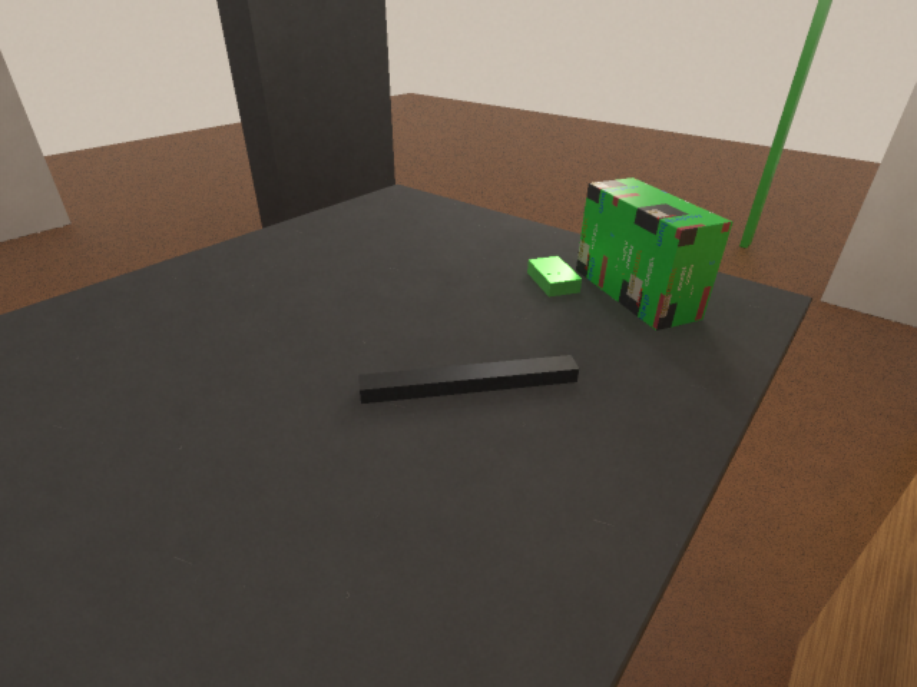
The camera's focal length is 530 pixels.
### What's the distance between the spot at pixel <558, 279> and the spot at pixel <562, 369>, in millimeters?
207

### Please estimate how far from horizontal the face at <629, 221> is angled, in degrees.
90

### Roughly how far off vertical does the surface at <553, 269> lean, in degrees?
90

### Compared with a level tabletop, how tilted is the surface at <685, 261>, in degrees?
90

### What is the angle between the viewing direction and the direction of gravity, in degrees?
56

